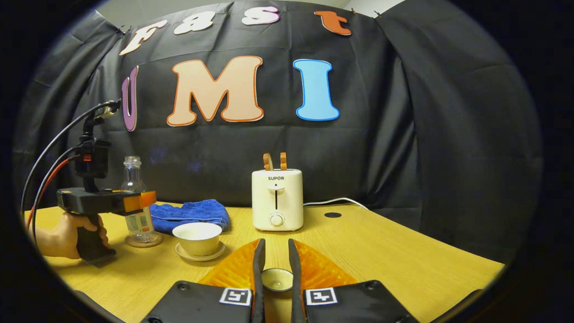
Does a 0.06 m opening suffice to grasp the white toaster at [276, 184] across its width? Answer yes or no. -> no
